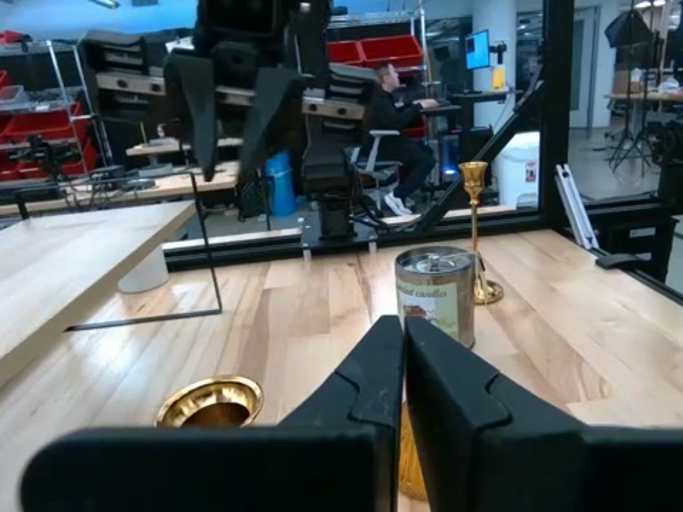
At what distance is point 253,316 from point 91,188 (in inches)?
85.53

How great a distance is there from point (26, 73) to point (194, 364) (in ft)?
16.070

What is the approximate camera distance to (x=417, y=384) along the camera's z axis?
87 millimetres

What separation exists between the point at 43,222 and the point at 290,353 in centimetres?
31.4

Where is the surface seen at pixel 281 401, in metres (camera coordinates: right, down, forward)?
(-0.053, 0.128, 0.404)

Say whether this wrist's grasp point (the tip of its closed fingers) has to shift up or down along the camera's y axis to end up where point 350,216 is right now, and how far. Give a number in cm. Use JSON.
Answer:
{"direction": "up", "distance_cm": 8.4}

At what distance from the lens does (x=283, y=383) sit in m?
0.430

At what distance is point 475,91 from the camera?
12.843 feet

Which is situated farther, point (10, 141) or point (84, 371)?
point (10, 141)

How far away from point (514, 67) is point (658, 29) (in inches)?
42.65

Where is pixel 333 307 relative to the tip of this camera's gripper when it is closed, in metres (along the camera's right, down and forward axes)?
(-0.024, 0.044, 0.464)

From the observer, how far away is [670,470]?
0.112 feet

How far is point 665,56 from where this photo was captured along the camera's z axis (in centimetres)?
347.7

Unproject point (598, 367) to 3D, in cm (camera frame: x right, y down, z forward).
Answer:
(22.7, 9.9, 39.4)

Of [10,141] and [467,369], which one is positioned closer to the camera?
[467,369]

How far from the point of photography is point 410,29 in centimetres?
422.9

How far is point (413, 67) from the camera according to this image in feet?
13.833

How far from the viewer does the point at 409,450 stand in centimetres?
29.6

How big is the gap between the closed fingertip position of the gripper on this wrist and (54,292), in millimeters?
274

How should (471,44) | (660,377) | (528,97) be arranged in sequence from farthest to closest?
1. (471,44)
2. (528,97)
3. (660,377)

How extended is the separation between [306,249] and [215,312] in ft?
0.682

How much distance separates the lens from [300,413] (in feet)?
0.208

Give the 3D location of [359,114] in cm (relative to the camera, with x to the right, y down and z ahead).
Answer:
(1.3, -9.9, 32.3)

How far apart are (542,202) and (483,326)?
372 mm

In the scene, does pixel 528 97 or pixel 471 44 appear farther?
pixel 471 44

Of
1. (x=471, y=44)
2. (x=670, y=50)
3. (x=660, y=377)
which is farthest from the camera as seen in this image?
(x=471, y=44)

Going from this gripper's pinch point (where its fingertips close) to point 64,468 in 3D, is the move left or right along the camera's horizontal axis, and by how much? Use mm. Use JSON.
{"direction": "left", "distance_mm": 36}
